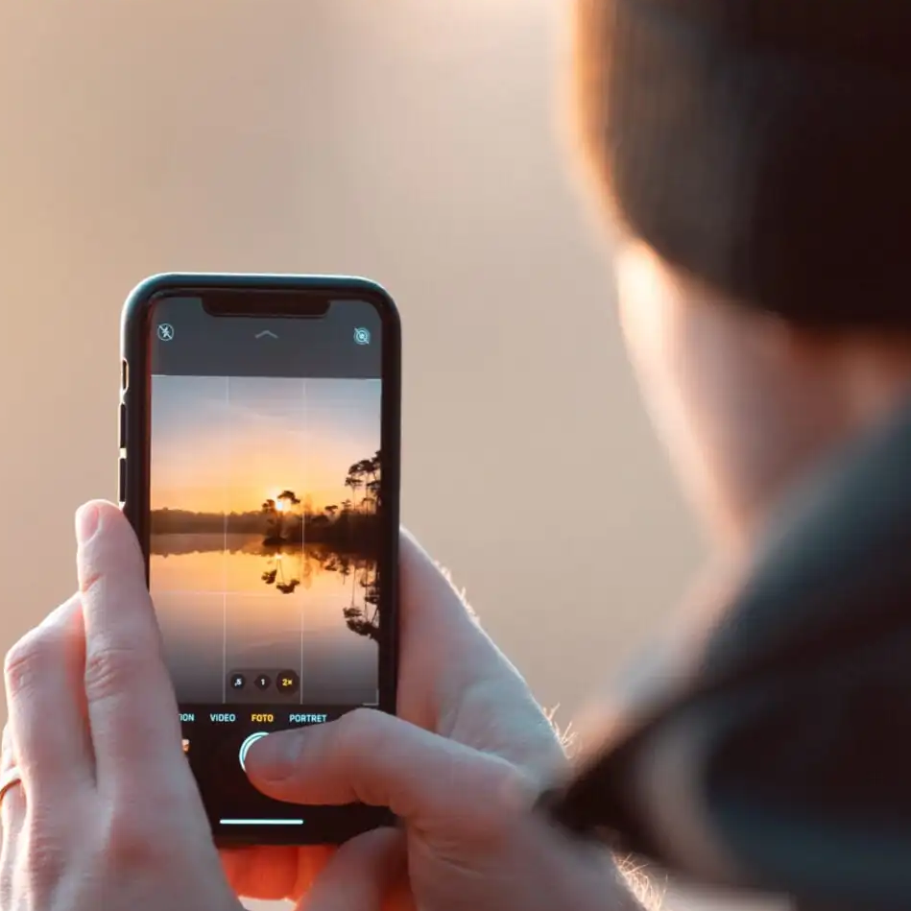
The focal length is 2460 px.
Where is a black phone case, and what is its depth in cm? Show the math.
Location: (391, 506)
Edges: (235, 278), (323, 843)
Span in the image = sqrt((323 - 235)^2 + (843 - 278)^2) = 572 px
Real span: about 15.1 cm
Distance = focal length * real span / span in the image = 2460 * 15.1 / 572 = 64.9 cm
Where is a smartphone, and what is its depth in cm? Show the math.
Location: (266, 518)
Edges: (251, 279), (281, 839)
Span in the image = sqrt((281 - 251)^2 + (839 - 279)^2) = 561 px
Real span: about 14.9 cm
Distance = focal length * real span / span in the image = 2460 * 14.9 / 561 = 65.3 cm
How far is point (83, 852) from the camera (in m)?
0.553
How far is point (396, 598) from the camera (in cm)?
65.1
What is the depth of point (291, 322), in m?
0.666
